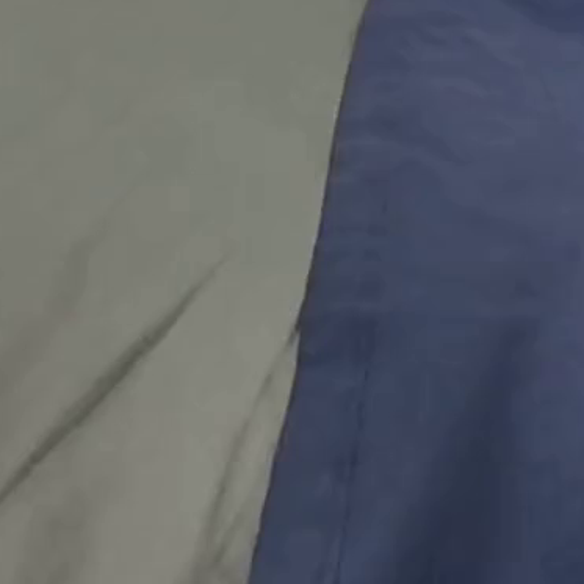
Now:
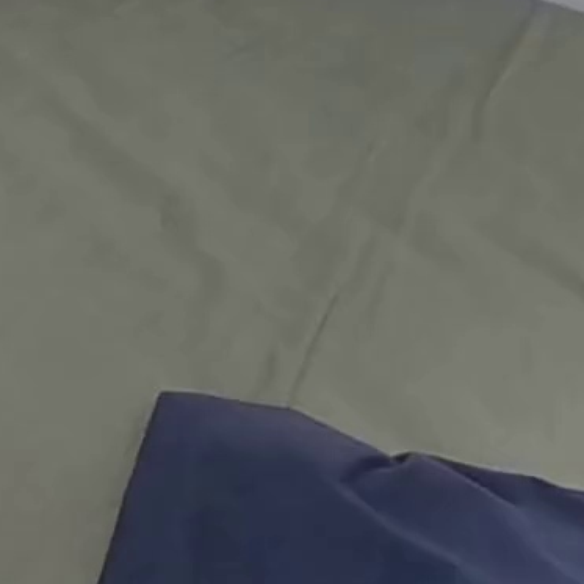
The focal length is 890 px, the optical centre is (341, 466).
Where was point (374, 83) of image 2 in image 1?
out of view
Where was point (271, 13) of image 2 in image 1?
out of view
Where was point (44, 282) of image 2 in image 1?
out of view
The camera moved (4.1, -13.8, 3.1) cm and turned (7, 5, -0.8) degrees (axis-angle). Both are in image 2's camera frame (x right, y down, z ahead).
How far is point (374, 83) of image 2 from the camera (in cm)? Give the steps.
In image 1: out of view, so can't triangulate
Depth ≈ 59.5 cm
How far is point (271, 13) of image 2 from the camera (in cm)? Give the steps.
In image 1: out of view, so can't triangulate
Depth ≈ 66.6 cm
